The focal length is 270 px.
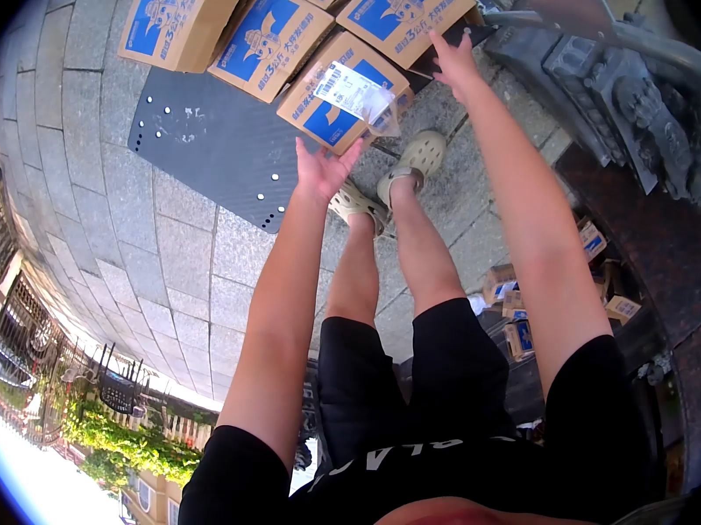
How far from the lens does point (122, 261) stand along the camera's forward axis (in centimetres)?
120.7

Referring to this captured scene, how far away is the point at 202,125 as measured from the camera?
20.66 inches

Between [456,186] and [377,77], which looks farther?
[456,186]

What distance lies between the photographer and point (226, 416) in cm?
22.4

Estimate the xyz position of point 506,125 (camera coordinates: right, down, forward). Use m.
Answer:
(0.183, -0.160, 0.249)

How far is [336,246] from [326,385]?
0.674 meters

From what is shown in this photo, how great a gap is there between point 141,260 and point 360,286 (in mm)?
1335

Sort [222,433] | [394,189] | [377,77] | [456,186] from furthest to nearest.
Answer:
[456,186] → [394,189] → [377,77] → [222,433]

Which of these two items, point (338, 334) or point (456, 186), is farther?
point (456, 186)

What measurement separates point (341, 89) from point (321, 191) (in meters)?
0.192

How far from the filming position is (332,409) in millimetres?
471

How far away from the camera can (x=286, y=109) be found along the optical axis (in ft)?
1.401

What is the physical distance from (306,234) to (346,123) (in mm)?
233

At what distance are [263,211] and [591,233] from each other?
1252mm

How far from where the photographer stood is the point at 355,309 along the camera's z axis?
0.600 meters

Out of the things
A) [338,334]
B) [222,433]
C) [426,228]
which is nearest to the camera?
[222,433]

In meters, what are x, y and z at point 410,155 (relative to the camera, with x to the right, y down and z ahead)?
(0.174, -0.312, 0.736)

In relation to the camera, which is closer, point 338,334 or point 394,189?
point 338,334

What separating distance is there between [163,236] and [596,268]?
207.2 cm

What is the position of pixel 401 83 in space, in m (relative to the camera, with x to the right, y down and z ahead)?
(0.089, -0.317, 0.396)

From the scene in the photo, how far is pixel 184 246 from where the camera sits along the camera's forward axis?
44.03 inches

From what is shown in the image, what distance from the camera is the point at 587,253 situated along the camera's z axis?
85.2cm

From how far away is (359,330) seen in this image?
1.764 ft
